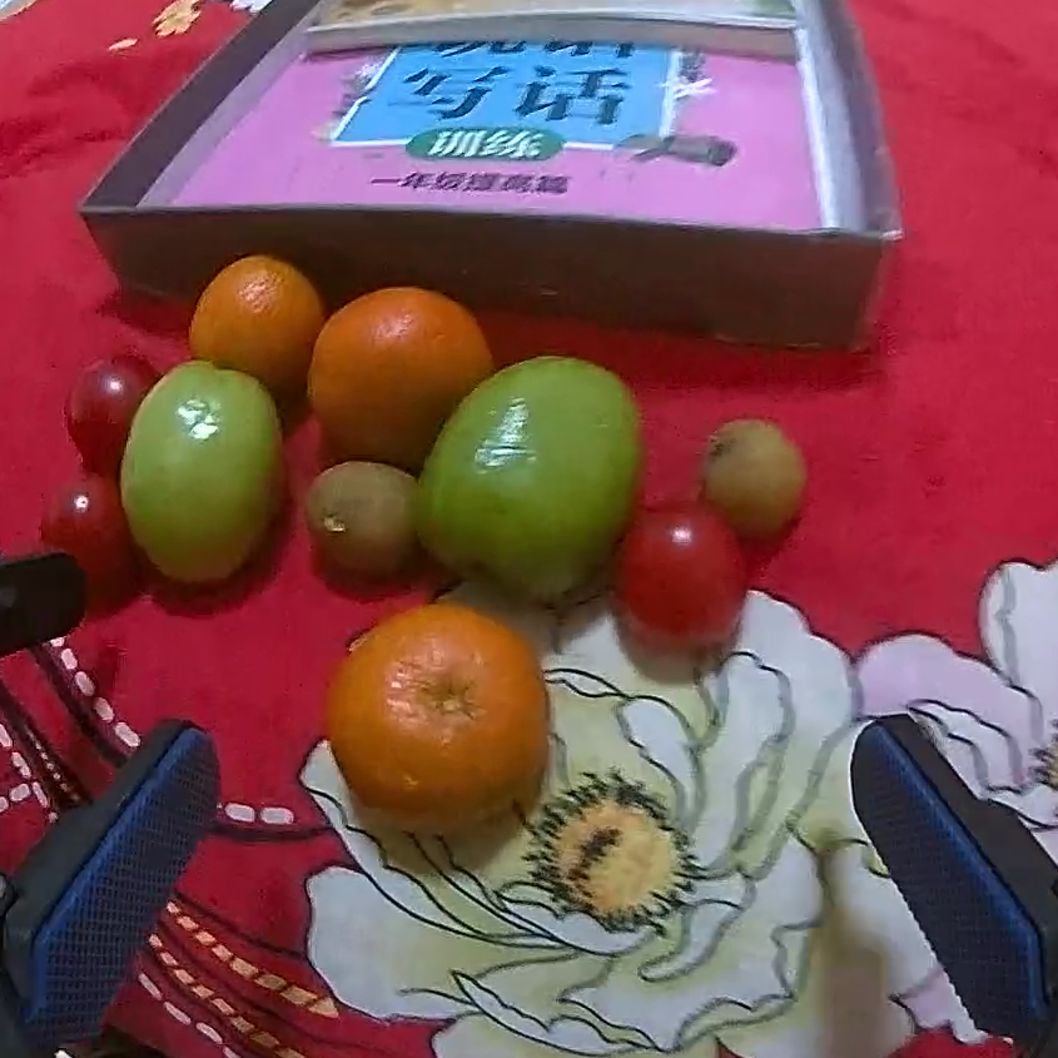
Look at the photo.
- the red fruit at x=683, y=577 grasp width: 1.0 in
